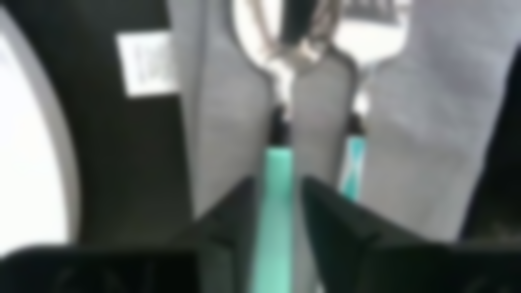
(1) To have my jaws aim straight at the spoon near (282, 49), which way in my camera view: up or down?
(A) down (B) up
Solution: B
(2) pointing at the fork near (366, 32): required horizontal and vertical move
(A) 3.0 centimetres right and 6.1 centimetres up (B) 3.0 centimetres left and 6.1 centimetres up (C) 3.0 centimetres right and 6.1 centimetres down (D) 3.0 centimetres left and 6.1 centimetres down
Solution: A
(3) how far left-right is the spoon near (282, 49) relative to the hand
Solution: 0.2 centimetres left
